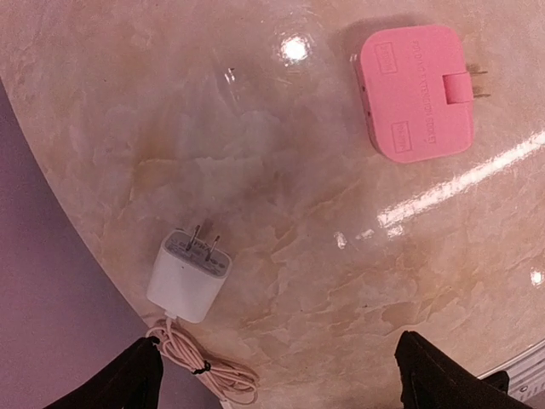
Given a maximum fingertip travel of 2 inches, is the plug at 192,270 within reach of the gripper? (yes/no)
no
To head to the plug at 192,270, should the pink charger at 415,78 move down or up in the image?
down
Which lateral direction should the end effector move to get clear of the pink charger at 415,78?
left
